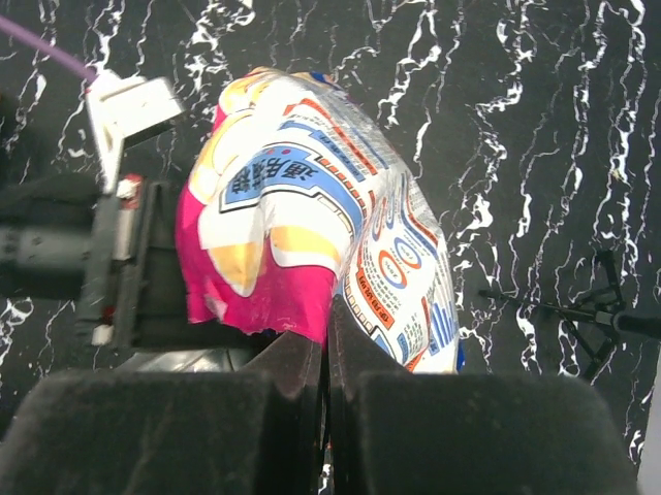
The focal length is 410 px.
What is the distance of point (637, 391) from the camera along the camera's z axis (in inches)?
18.98

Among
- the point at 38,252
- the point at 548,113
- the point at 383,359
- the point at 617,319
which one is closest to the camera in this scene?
the point at 383,359

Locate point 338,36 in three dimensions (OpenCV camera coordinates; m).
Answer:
(0.008, -0.243, 0.454)

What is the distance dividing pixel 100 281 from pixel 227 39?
335mm

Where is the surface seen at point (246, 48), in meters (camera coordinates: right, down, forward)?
(-0.093, -0.223, 0.441)

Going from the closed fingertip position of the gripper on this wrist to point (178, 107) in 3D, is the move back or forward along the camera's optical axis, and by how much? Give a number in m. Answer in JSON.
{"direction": "forward", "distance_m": 0.095}

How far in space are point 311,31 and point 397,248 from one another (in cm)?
35.7

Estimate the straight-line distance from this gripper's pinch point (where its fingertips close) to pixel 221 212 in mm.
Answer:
52

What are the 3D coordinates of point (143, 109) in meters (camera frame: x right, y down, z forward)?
(-0.109, -0.083, 0.234)

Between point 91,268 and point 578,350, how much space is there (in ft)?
1.664

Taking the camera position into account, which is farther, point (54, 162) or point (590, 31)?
point (590, 31)

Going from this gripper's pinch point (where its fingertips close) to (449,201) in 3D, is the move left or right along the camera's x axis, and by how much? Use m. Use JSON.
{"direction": "right", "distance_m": 0.137}

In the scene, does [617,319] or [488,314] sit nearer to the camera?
[617,319]

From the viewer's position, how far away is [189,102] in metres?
0.433

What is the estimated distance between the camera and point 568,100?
483 mm

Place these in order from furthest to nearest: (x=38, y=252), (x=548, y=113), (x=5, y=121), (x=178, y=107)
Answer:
(x=548, y=113) > (x=5, y=121) > (x=178, y=107) > (x=38, y=252)

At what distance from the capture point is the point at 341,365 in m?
0.083

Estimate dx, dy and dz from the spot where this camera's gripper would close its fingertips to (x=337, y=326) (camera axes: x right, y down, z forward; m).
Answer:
(0.003, 0.001, -0.039)

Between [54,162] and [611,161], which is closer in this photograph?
[54,162]

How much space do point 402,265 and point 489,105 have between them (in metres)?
0.363

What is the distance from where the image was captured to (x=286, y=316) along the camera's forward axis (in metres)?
0.121

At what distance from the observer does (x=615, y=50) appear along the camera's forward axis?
0.493 metres

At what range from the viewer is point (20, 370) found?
0.407m

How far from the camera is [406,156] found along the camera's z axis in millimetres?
458

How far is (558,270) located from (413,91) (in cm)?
27.0

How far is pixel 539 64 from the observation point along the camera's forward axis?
481 millimetres

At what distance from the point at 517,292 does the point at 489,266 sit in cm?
4.7
